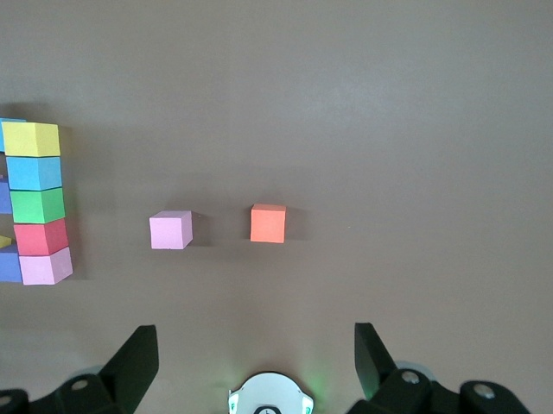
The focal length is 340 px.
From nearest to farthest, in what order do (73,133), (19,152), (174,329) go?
(19,152) < (73,133) < (174,329)

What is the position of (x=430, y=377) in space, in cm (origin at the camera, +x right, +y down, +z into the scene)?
(33.3, 37.1, 72.5)

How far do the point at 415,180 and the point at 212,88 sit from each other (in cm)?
42.2

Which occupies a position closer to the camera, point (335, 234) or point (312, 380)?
point (335, 234)

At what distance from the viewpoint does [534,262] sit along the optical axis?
663mm

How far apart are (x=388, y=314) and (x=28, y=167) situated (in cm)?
75.5

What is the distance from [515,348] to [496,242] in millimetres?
243

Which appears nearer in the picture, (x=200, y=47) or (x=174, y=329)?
(x=200, y=47)

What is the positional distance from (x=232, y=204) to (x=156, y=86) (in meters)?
0.27

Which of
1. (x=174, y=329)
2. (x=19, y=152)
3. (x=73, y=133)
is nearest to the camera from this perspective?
(x=19, y=152)

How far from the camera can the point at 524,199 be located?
2.096 feet

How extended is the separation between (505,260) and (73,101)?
90.6 centimetres

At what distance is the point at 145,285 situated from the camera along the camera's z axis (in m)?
0.71

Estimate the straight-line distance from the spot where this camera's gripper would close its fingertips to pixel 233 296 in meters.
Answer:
0.56

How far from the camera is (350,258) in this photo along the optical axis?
2.223 ft

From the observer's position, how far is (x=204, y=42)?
607mm

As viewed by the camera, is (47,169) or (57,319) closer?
(47,169)

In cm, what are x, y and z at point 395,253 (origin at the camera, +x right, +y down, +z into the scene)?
(23.5, 9.0, 67.2)

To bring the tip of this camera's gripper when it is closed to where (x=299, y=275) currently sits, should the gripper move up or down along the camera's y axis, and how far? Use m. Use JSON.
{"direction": "down", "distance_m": 0.079}

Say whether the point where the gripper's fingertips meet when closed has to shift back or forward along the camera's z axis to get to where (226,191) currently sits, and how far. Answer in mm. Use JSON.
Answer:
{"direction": "forward", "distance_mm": 497}

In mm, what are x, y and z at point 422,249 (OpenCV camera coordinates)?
(290, 83, 668)

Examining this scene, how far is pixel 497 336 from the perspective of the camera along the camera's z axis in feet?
2.29

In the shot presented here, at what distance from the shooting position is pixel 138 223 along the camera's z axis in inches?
26.82

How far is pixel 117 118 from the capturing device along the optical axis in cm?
64.0

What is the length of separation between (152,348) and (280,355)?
64.0 cm

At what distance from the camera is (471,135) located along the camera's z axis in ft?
2.03

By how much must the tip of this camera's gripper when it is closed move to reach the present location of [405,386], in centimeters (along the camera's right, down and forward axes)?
(4.9, -0.6, -6.4)
